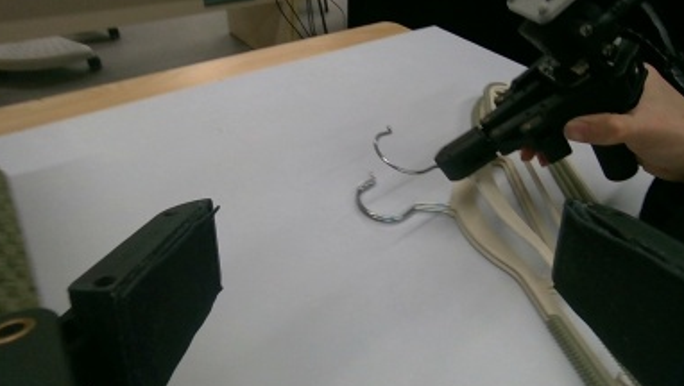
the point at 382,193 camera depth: 33.7 cm
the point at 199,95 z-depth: 43.5 cm
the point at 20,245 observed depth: 25.1 cm
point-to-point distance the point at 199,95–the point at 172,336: 40.8 cm
